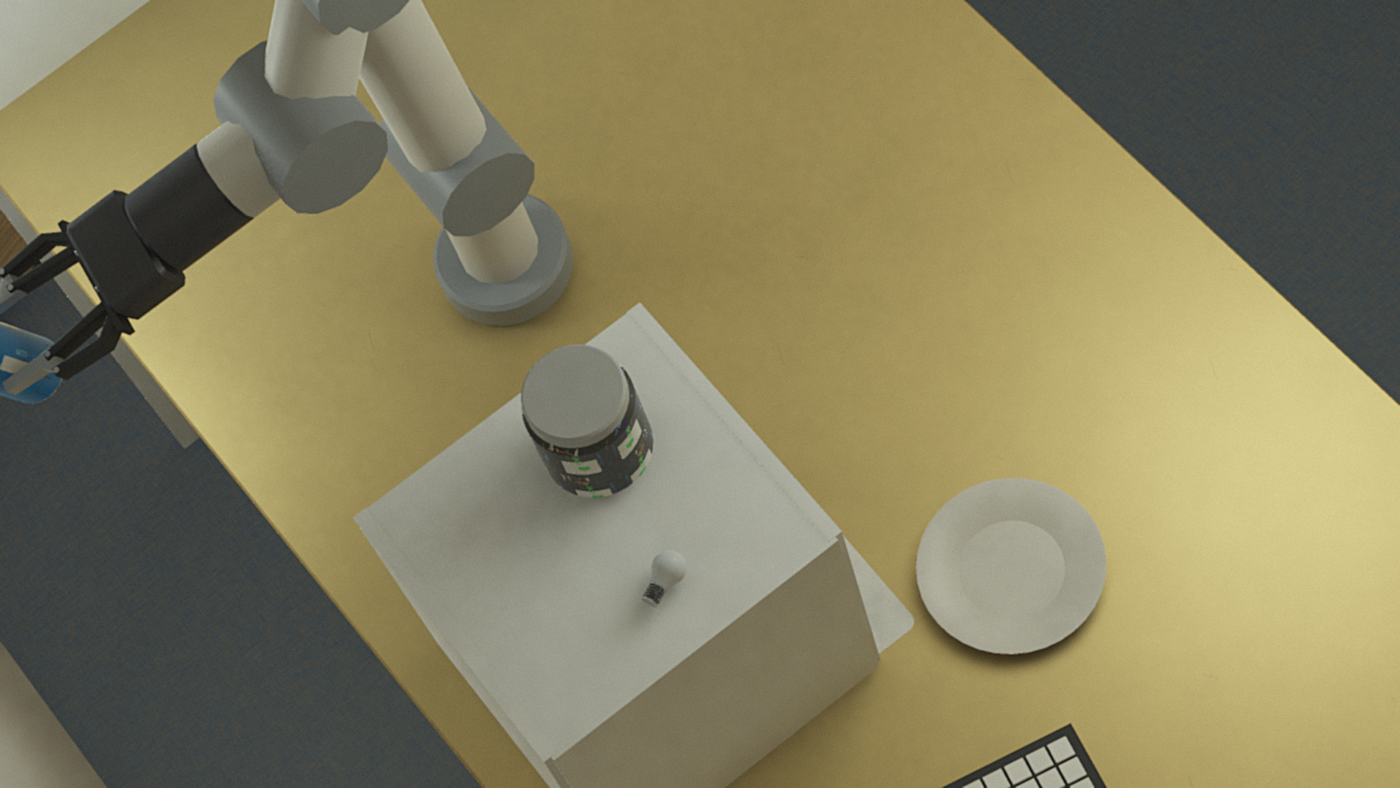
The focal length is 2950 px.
The depth of the plate seen at column 1011, row 565 is 2.40 m.
The camera is separated from the bulb seen at column 664, row 576 by 2.13 m.
The distance between the lens and the point at column 991, row 563 is 2.40 m.
